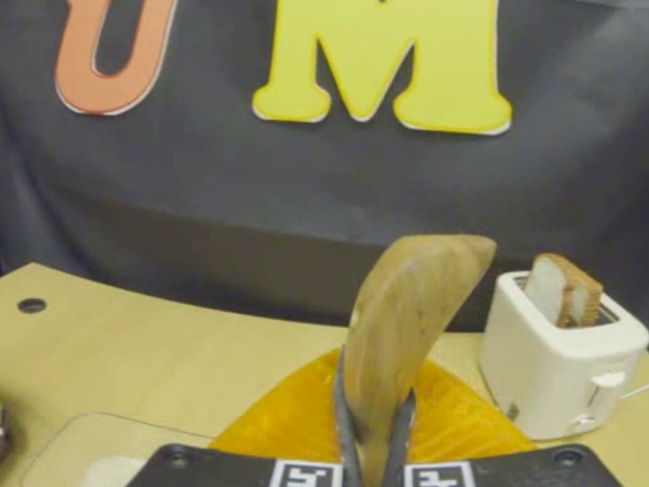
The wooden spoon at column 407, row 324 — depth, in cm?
10
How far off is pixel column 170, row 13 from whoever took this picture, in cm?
60
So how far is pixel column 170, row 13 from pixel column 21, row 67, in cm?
40
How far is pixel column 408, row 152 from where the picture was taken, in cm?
54
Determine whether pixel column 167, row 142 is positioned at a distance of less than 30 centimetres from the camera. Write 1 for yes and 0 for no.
0
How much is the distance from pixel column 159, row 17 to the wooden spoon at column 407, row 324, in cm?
73
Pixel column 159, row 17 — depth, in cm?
60
